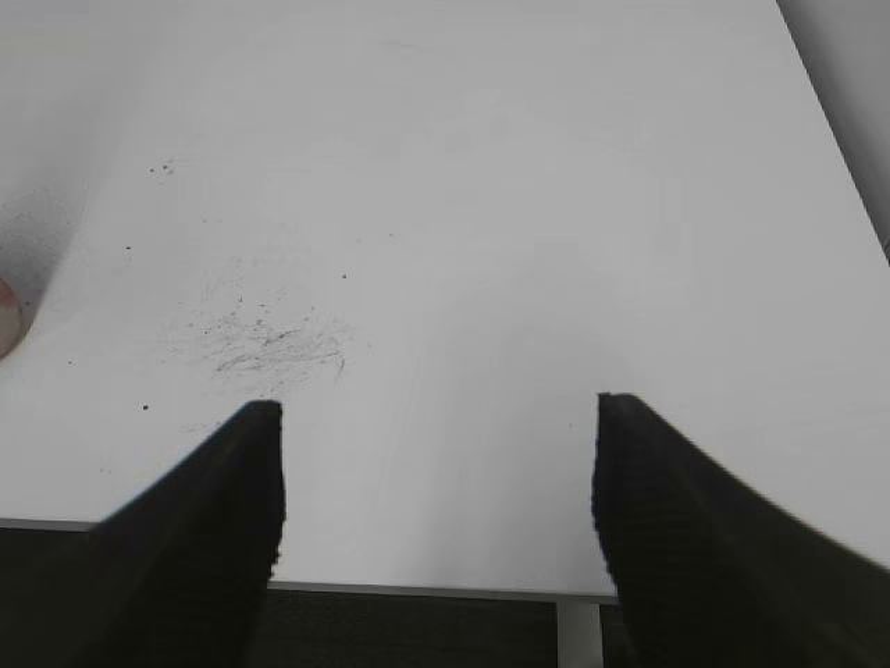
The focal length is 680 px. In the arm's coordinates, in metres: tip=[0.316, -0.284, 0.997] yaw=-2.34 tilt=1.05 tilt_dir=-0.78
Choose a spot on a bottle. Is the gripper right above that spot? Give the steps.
Bottle: at (7, 313)
Spot straight below the gripper: (425, 662)
Gap right in the picture ≈ -0.237 m
Gap up in the picture ≈ 0.179 m
Picture right, in the arm's axes = (cos(yaw), sin(yaw)) = (cos(-2.34), sin(-2.34)) = (-0.696, -0.718)
Picture up, in the arm's axes = (-sin(yaw), cos(yaw)) = (0.718, -0.696)
Move = gap right × picture right + gap up × picture up = -0.237 × (-0.696, -0.718) + 0.179 × (0.718, -0.696) = (0.293, 0.046) m
Target = tip + move = (0.316, -0.284) + (0.293, 0.046) = (0.609, -0.238) m
Length of the move = √(0.293² + 0.046²) = 0.297 m
Lined up (within 0.02 m)? 0.297 ≥ 0.02, so no
